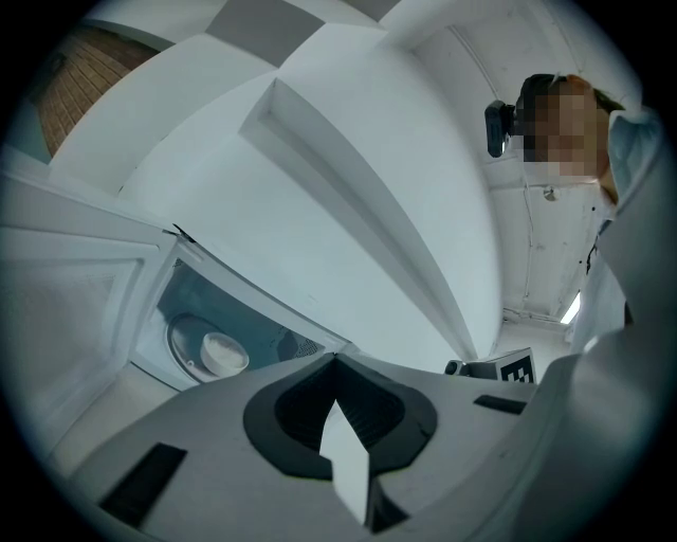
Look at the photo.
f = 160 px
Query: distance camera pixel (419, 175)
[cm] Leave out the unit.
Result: 56.8
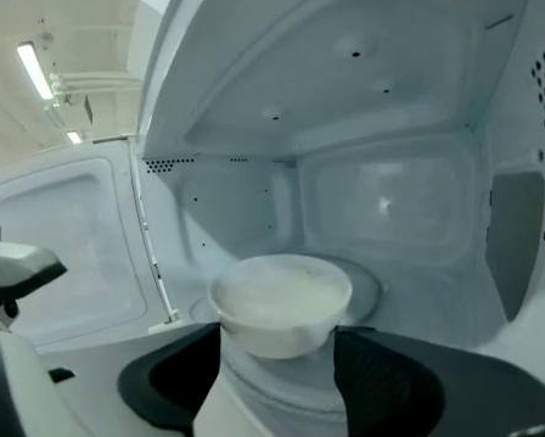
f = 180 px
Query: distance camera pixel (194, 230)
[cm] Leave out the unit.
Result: 23.3
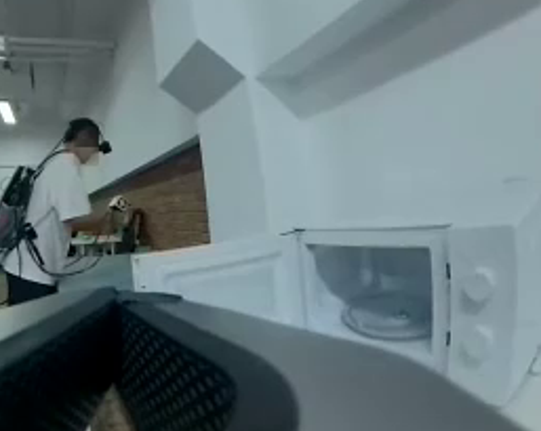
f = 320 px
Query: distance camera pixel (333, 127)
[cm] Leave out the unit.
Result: 97.8
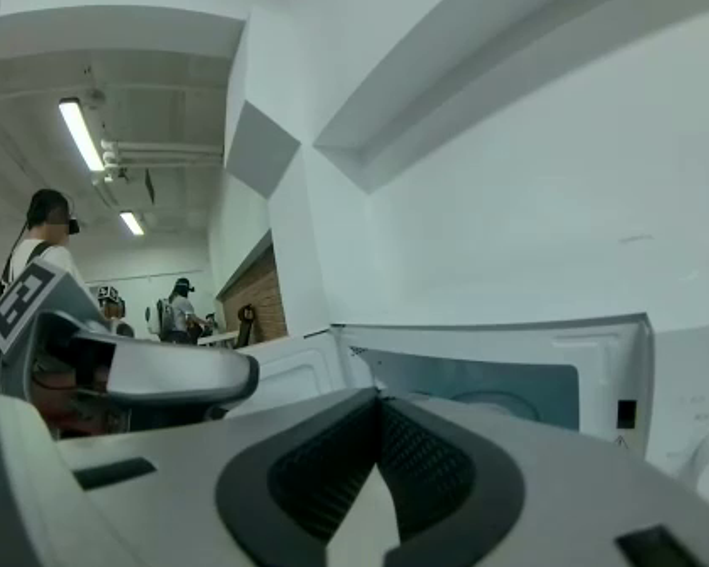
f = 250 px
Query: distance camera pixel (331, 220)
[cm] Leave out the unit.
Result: 63.7
